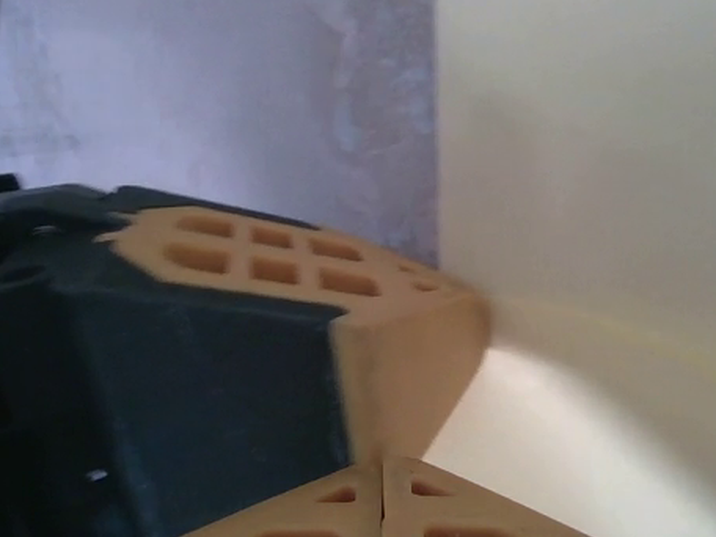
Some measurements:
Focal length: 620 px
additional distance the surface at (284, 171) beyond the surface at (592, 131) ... 0.07 m
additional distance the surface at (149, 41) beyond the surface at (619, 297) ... 0.12 m
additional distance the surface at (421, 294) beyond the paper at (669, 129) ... 0.02 m
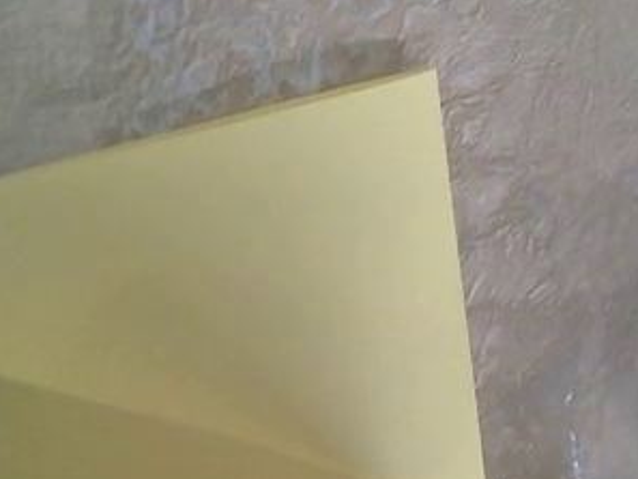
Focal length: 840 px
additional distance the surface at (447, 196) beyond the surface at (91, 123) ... 0.03 m
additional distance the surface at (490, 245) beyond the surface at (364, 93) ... 0.02 m
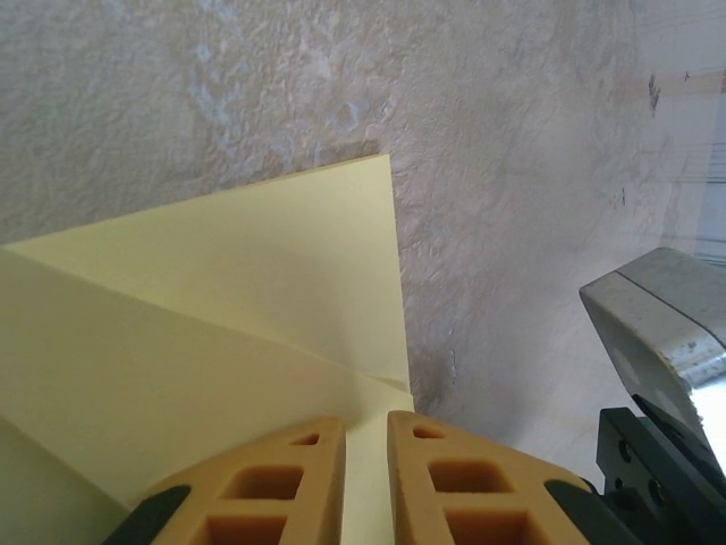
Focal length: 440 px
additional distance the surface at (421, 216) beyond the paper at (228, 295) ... 0.04 m
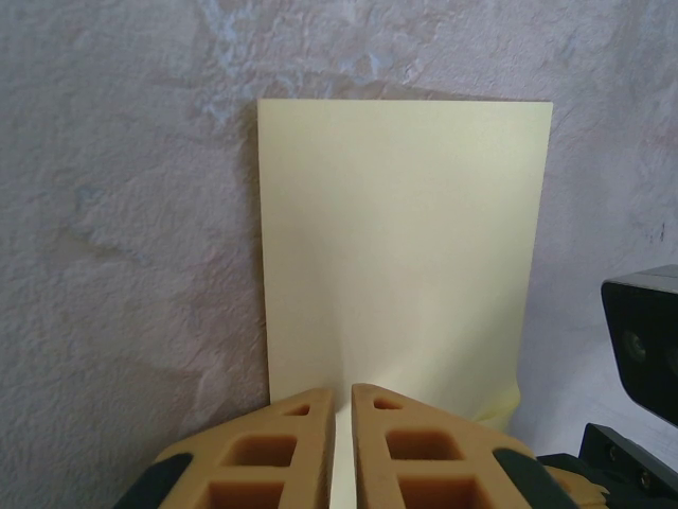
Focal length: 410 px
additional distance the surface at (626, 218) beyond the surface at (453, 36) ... 0.09 m
